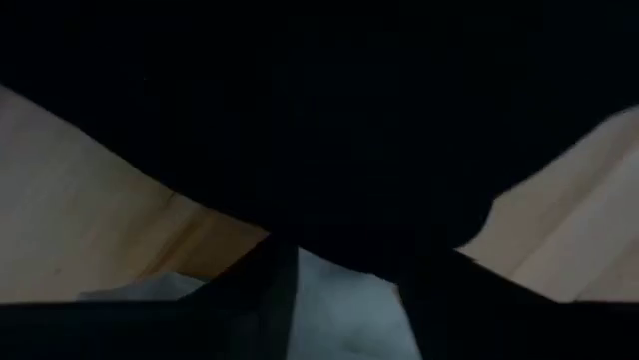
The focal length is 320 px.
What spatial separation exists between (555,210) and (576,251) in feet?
0.10

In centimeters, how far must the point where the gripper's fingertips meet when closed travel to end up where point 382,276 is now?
2.9

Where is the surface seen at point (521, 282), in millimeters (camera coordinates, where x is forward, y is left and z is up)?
(155, -97, -48)

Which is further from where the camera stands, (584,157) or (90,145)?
(584,157)

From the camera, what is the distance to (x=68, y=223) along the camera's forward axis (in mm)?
105

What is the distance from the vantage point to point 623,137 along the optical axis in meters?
0.14

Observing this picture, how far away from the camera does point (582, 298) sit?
168mm

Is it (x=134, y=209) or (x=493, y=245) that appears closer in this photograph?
(x=134, y=209)

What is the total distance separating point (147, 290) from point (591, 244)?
200 mm

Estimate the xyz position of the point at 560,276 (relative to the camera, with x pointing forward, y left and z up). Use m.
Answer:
(0.160, -0.119, -0.046)

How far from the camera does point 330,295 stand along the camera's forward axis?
123 millimetres

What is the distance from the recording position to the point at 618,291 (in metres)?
0.17

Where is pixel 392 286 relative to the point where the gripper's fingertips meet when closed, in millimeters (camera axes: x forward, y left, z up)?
(19, -18, -22)

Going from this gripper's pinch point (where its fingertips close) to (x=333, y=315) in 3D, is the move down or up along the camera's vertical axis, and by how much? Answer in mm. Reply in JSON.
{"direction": "down", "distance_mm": 32}

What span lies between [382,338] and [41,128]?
0.14 meters

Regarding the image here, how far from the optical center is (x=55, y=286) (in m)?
0.11

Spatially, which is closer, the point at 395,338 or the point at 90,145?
the point at 90,145

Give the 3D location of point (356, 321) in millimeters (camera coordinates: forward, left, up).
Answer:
(127, -14, -55)

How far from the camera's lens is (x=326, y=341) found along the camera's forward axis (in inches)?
4.94

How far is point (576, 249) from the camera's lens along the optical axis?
6.17 inches

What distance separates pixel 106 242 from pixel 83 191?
0.062 feet

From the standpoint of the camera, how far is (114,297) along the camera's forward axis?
11.2 cm

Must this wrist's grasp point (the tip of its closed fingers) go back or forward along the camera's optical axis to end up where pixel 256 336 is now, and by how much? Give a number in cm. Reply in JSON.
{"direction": "back", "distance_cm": 5.1}

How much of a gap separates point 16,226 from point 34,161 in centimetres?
2.3
